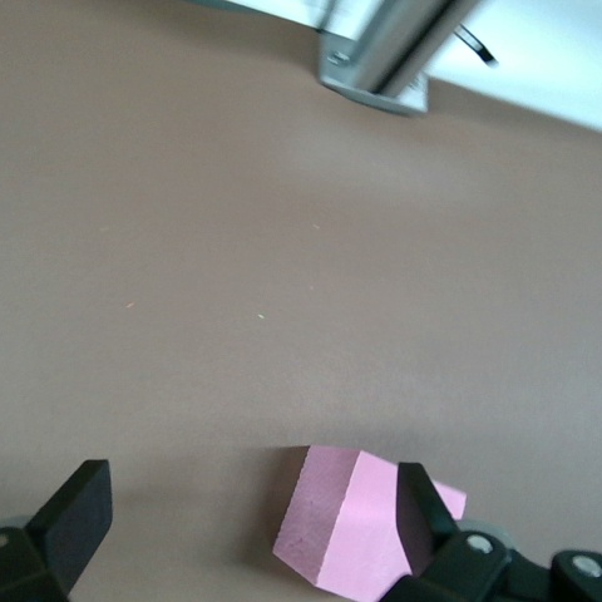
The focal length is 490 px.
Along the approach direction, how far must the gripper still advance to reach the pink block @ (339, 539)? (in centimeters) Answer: 4.1 centimeters
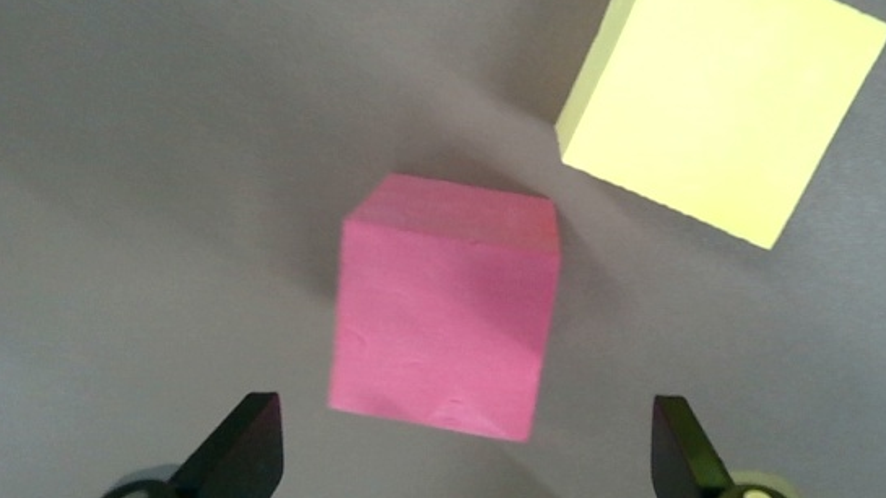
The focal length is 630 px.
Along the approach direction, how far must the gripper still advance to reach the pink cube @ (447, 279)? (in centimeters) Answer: 1.1 centimeters
